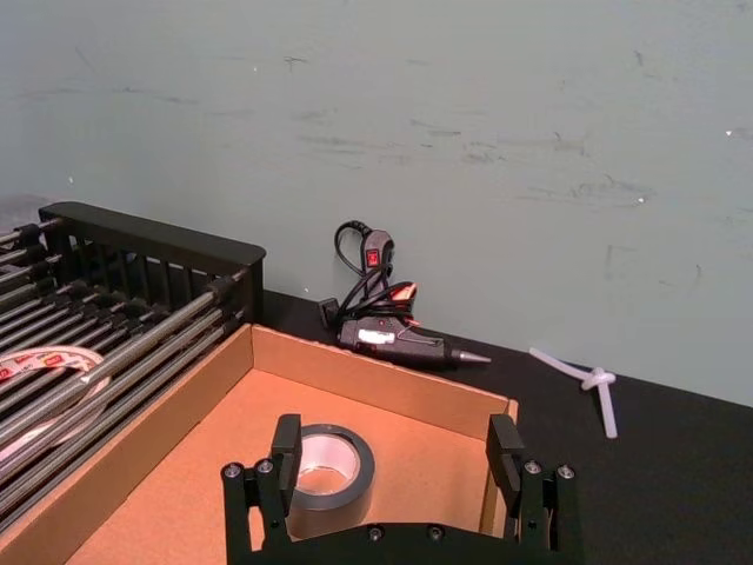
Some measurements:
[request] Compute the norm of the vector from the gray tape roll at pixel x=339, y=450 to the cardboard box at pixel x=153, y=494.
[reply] 10.6 centimeters
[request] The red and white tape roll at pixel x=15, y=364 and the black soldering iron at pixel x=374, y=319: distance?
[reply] 25.5 centimeters
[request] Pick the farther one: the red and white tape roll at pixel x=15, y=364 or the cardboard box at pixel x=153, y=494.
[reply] The red and white tape roll
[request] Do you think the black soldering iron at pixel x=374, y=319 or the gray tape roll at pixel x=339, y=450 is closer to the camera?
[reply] The gray tape roll
